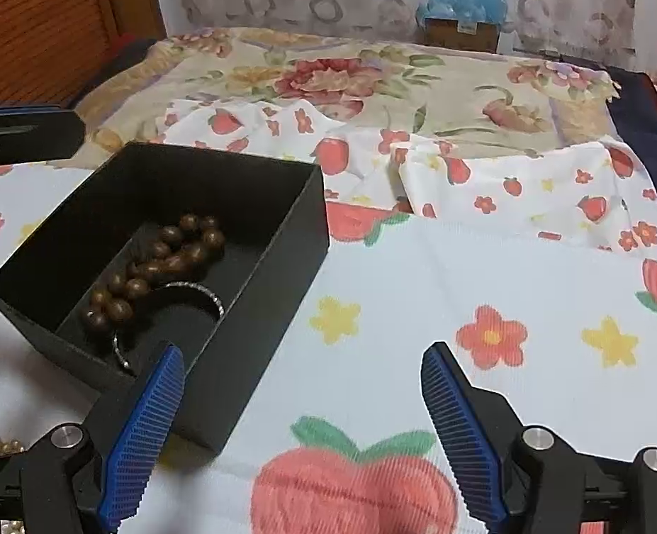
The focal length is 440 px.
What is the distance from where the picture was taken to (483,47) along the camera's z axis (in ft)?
4.913

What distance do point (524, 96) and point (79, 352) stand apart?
1.066m

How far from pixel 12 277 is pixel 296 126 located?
67.5 centimetres

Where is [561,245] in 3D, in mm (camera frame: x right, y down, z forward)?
(137, -11, 231)

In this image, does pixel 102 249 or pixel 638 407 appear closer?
pixel 638 407

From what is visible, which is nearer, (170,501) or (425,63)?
(170,501)

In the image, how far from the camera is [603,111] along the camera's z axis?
0.869m

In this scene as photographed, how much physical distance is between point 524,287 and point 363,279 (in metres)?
0.087

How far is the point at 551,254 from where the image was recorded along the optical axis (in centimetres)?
22.8

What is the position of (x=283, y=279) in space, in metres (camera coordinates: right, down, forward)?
(-0.019, 0.005, 0.186)

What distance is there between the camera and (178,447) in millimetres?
171

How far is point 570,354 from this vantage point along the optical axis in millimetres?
185

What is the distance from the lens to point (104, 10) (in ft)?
3.280

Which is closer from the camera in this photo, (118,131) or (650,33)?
(118,131)

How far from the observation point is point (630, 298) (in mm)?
201

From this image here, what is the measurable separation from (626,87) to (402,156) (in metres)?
0.848

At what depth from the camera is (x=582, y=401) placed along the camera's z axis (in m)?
0.168
